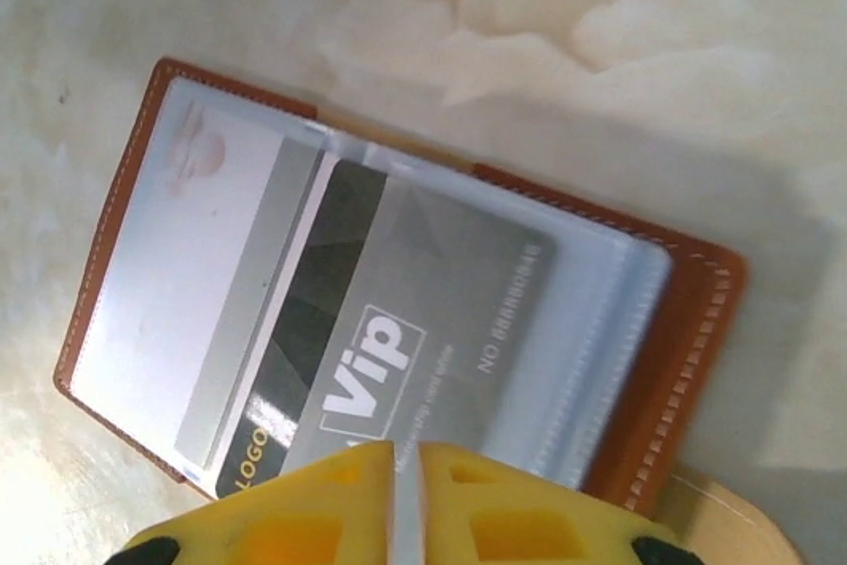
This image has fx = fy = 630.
If the brown wallet near x=688, y=342 is the target, which direction of camera turn would worsen the aim, left or right?
left

Which is nearer the right edge of the frame, the grey card near x=404, y=342 or the brown wallet near x=688, y=342?
the brown wallet

